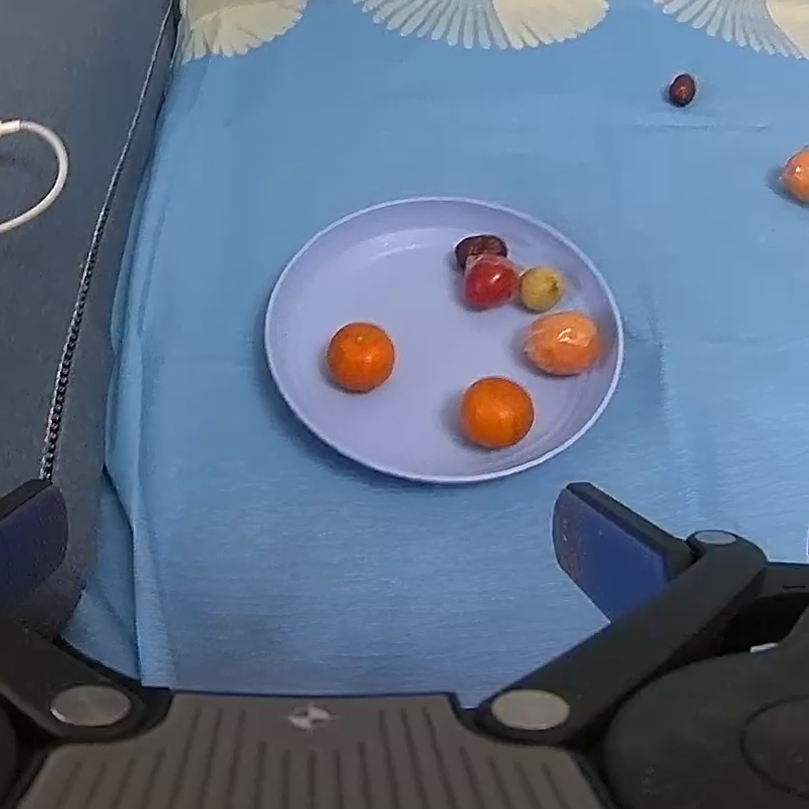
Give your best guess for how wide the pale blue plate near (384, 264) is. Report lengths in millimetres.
around 196 millimetres
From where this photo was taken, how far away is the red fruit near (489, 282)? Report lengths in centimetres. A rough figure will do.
around 42 centimetres
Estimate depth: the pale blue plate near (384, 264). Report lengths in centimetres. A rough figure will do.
around 46 centimetres
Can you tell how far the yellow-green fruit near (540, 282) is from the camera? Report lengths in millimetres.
around 417 millimetres
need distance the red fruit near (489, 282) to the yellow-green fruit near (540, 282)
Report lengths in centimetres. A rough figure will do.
around 3 centimetres
